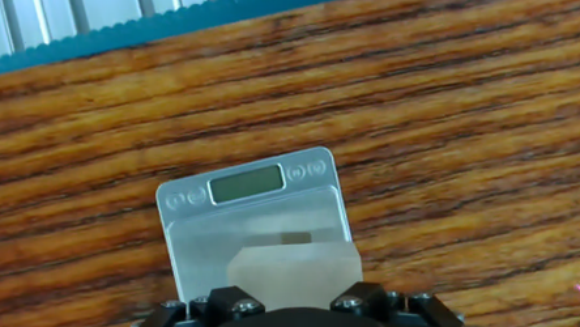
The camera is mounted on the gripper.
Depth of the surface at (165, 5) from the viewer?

35.2 cm

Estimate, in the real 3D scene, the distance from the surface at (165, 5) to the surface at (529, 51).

22.2 cm

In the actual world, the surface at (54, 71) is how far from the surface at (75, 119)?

3.1 cm

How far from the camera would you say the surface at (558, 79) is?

35.7 cm

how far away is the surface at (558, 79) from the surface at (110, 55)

27.1 cm

